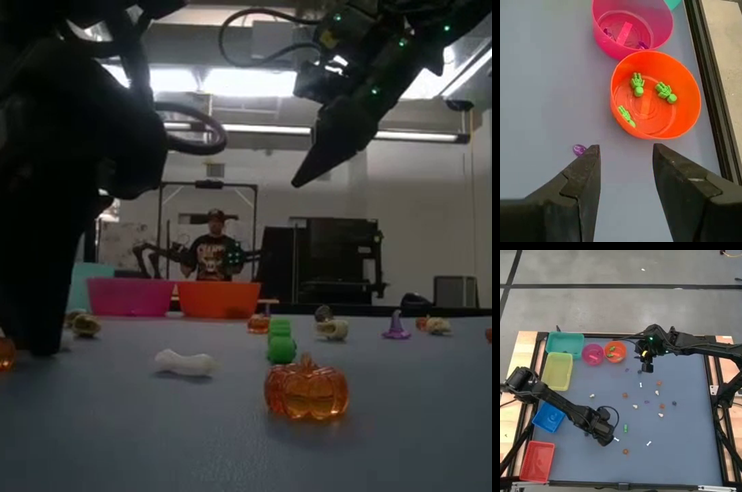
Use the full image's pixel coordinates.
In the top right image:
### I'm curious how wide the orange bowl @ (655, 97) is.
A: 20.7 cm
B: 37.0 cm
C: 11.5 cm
C

